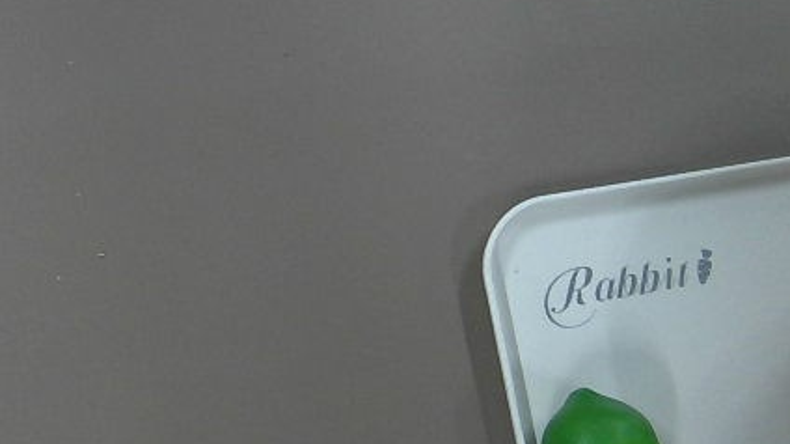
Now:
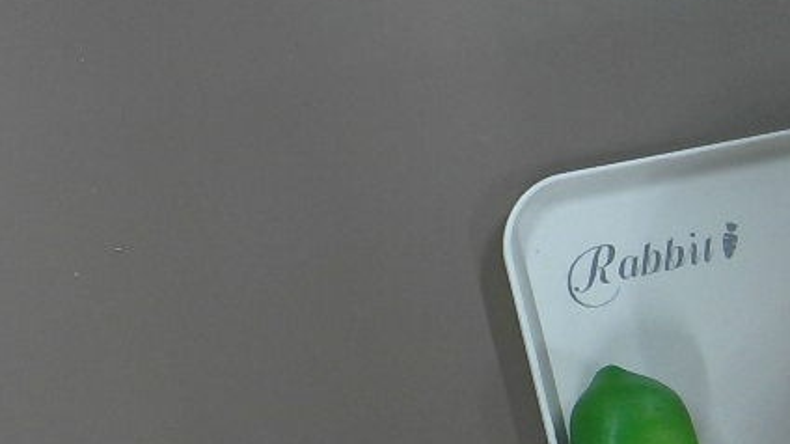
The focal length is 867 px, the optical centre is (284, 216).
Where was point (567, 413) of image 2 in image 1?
[539, 430]
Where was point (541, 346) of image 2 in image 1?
[516, 364]
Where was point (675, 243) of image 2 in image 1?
[651, 267]
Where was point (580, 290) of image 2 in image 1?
[556, 310]
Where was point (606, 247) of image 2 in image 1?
[584, 269]
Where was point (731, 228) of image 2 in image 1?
[706, 254]
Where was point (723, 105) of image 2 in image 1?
[705, 131]
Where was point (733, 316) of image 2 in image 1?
[704, 340]
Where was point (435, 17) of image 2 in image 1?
[425, 33]
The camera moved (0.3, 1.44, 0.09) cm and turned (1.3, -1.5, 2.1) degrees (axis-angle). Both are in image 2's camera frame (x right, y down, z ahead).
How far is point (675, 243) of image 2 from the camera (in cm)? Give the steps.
In image 1: (651, 267)
Lens distortion: small
Corrected for the turn = (651, 267) rotated by (-1.3, 1.5, -2.1) degrees = (681, 273)
Disparity in y = 273 - 243 = 30 px
Pixels from centre = 273 - 216 = 57 px
Depth = (focal length · move down - pixels from centre · move ahead) / disparity = (867 · 1.44 - 57 · 0.09) / 30 = (1248.48 - 5.13) / 30 = 1243.35 / 30 = 41.4 cm
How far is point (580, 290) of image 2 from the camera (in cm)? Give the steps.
In image 1: (556, 310)
Lens distortion: small
Corrected for the turn = (556, 310) rotated by (-1.3, 1.5, -2.1) degrees = (586, 320)
Disparity in y = 320 - 290 = 30 px
Pixels from centre = 320 - 216 = 104 px
Depth = (focal length · move down - pixels from centre · move ahead) / disparity = (867 · 1.44 - 104 · 0.09) / 30 = (1248.48 - 9.36) / 30 = 1239.12 / 30 = 41.3 cm
